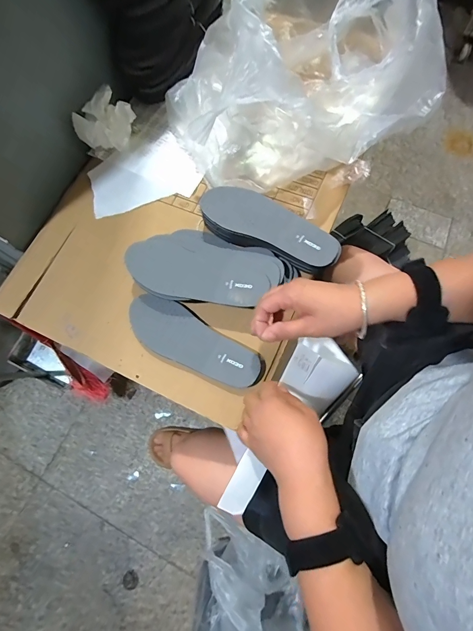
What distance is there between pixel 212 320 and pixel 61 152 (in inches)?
15.12

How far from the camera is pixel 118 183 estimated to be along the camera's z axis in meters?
0.530

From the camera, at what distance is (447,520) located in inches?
6.97

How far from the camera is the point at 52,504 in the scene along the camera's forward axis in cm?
91.3

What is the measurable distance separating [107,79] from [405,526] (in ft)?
2.293

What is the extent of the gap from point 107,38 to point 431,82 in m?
0.489

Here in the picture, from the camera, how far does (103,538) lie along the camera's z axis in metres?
0.875

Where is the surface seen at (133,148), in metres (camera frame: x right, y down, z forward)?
(-0.180, -0.292, 0.558)

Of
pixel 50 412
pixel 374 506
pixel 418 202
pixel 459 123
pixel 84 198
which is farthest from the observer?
pixel 459 123

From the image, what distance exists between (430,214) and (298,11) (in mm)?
845

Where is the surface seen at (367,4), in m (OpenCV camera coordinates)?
(0.216, -0.513, 0.525)

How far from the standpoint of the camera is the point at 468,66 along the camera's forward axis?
138.5 cm

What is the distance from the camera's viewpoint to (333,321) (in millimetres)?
314

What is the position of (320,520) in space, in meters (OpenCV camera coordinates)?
(0.070, 0.172, 0.266)

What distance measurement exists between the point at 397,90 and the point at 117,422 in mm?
1034

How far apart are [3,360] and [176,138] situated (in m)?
0.935

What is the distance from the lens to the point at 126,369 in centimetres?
44.0

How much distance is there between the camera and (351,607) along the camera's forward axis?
237 millimetres

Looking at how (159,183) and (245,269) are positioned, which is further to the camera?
(159,183)

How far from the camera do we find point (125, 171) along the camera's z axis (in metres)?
0.536

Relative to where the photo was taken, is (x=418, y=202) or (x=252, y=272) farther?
(x=418, y=202)

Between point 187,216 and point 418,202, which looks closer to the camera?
point 187,216

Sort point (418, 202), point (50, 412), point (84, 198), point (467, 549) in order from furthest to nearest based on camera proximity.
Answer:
point (418, 202) > point (50, 412) > point (84, 198) > point (467, 549)
